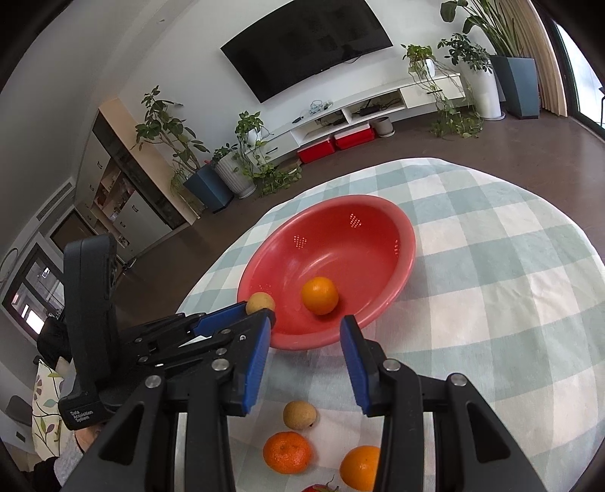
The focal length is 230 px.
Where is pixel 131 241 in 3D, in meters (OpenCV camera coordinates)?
(-3.443, -0.428, 3.697)

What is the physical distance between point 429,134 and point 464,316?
178.6 centimetres

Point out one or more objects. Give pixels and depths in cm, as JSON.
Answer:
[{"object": "dimpled mandarin", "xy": [287, 451], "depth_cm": 13.3}, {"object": "glossy round orange", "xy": [320, 295], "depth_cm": 22.8}]

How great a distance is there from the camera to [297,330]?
0.769 ft

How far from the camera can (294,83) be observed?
162.4cm

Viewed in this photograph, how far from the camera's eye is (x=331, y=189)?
1.432 feet

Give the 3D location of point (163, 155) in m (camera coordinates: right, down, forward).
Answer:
(-1.850, -1.422, 2.430)

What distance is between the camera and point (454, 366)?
5.54 inches

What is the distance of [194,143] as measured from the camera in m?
2.088

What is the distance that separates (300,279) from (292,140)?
188.4 centimetres

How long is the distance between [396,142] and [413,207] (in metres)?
1.635

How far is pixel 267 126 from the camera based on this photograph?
2018 millimetres

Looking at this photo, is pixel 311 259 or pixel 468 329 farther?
pixel 311 259

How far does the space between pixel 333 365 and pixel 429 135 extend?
1.839 meters

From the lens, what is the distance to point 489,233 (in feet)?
0.637

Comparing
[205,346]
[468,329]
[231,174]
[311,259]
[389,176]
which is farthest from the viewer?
[231,174]

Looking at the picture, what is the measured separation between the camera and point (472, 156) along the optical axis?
1.005m

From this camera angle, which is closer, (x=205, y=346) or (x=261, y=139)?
(x=205, y=346)
